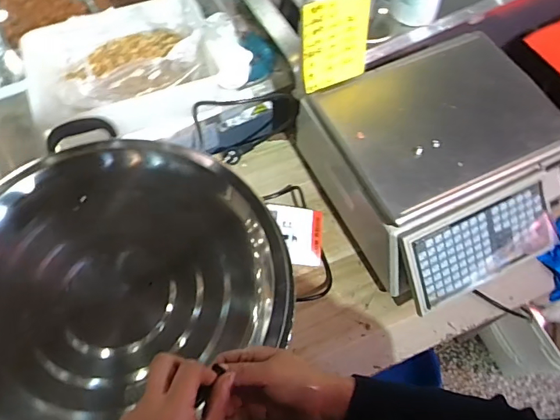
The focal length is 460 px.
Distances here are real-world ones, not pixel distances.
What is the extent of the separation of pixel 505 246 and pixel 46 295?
68.3 centimetres

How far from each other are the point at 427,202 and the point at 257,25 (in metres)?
0.535

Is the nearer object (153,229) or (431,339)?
(153,229)

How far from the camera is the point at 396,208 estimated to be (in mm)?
680

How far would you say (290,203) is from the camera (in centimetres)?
89.5

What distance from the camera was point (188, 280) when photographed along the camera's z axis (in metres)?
0.607

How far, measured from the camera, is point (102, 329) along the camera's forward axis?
586mm

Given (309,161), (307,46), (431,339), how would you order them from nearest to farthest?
(307,46), (431,339), (309,161)

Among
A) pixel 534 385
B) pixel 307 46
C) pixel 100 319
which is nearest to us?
pixel 100 319

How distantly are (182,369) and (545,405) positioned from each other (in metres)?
1.443

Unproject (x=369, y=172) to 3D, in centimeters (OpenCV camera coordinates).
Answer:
(13.7, -5.7, 70.3)

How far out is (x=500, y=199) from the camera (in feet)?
2.388

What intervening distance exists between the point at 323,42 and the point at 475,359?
3.966 ft

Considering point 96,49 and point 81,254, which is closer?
point 81,254

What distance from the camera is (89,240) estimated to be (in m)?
0.632

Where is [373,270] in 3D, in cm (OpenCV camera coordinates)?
(16.5, 10.7, 81.5)

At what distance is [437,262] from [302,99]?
355 millimetres

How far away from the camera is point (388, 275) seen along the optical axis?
77.1 cm

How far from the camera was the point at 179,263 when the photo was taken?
615 millimetres

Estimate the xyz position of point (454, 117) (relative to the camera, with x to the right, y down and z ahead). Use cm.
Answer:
(28.2, -15.0, 74.1)

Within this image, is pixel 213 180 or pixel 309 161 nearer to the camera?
pixel 213 180

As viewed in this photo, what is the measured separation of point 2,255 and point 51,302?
85mm

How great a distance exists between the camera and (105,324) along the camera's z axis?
0.589 meters
